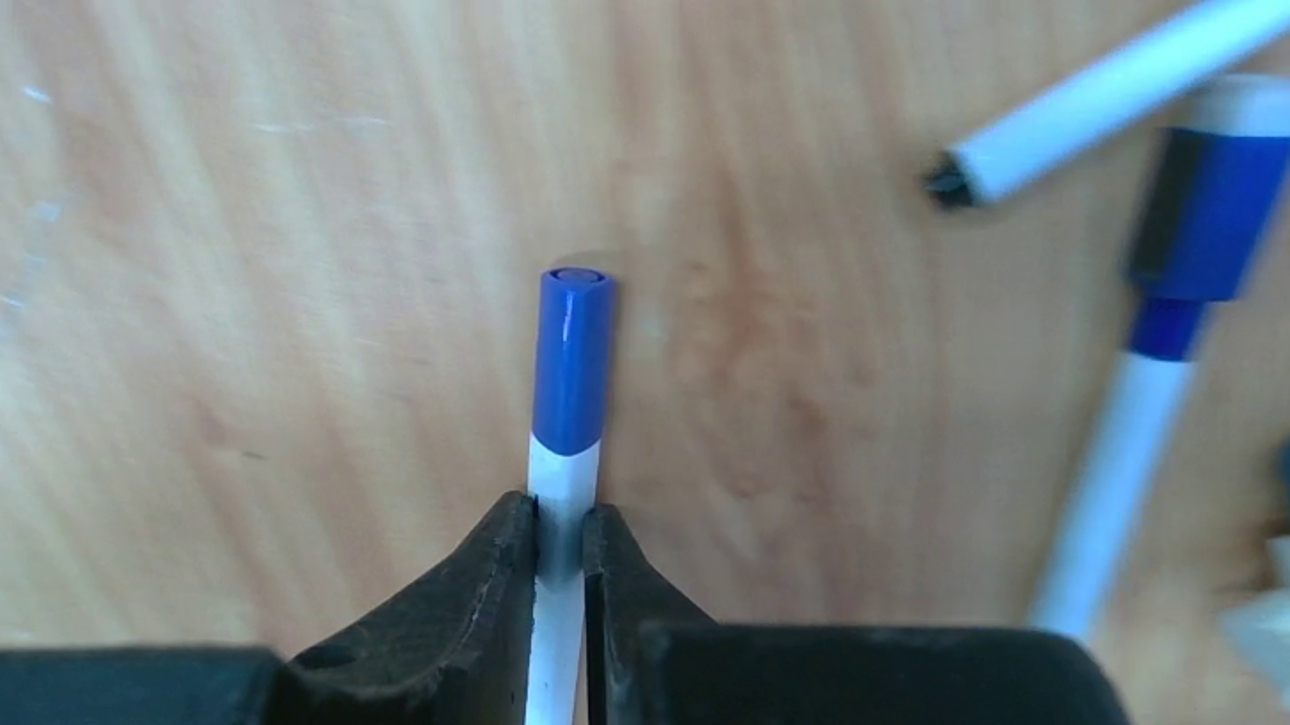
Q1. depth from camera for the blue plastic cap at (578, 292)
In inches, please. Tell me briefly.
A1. I'd estimate 5 inches.

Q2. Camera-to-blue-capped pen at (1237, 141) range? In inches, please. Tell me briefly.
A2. Around 4 inches.

